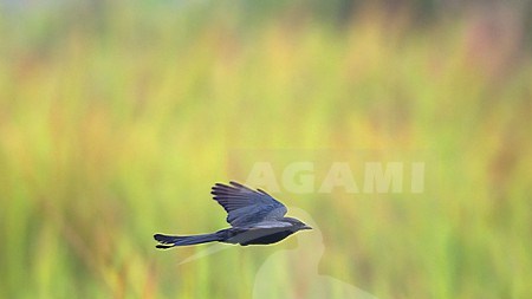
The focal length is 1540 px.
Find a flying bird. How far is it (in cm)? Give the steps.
Location: (242, 220)
Edge pixels: (154, 235), (309, 226)
Size in pixels = √((309 − 154)² + (235 − 226)²) = 155 px
Real size ≈ 28.0 cm
Distance from the camera = focal length × real size / size in pixels = 1540 × 28.0 / 155 = 278.2 cm
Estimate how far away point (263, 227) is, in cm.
271.9
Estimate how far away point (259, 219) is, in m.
2.767
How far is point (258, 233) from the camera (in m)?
2.733
